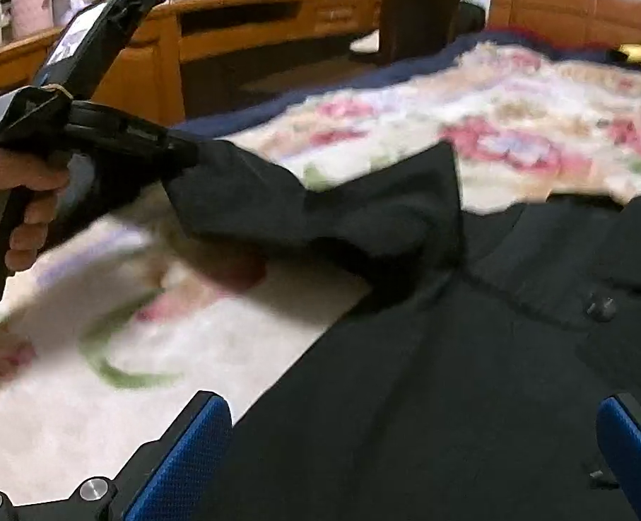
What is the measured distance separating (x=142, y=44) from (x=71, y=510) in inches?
48.22

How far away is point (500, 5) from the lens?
1.412 metres

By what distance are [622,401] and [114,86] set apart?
1.236 meters

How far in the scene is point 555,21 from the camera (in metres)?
1.290

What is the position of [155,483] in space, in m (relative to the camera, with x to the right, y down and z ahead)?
(-0.033, 0.041, 0.074)

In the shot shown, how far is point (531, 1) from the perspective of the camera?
133.0 cm

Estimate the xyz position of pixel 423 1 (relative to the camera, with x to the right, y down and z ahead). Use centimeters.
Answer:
(26.9, -75.4, 113.7)

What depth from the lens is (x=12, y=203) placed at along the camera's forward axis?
21.2cm

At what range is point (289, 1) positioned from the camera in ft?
4.405

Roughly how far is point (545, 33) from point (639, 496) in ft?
5.529

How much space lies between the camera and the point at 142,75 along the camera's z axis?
42.34 inches

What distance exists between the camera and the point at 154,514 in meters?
0.070

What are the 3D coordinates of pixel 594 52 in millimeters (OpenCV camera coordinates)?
(818, -663, 1110)

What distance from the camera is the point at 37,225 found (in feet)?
0.745

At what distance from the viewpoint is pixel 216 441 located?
10.2 cm
